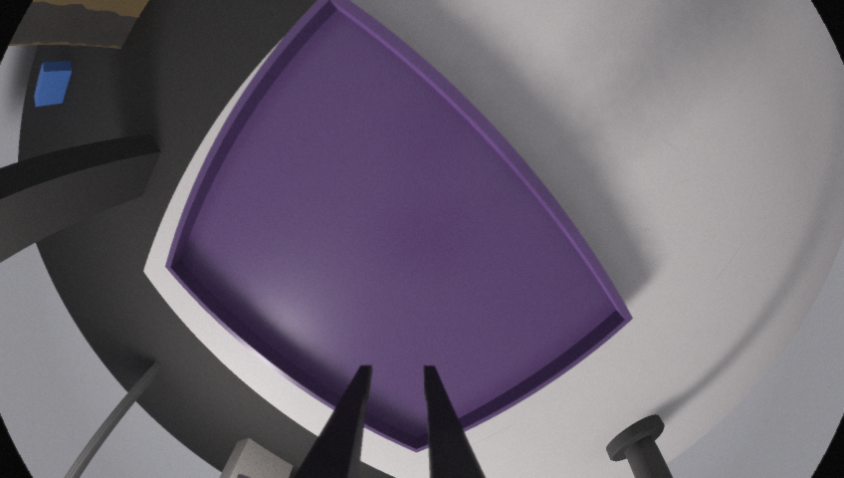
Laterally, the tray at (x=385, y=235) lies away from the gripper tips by 0.3in to the left.
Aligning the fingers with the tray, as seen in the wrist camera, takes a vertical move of 1.9in up.
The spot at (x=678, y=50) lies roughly 10.6in from the fingertips.
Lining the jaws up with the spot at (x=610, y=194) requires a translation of 5.1in to the right and 3.0in up.
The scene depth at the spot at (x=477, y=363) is 7.5in.
